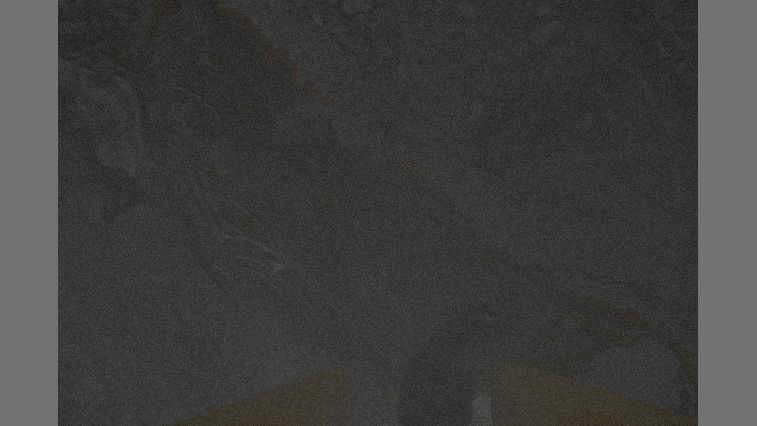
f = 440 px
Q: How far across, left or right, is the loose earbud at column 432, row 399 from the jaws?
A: Right 0.1 inches
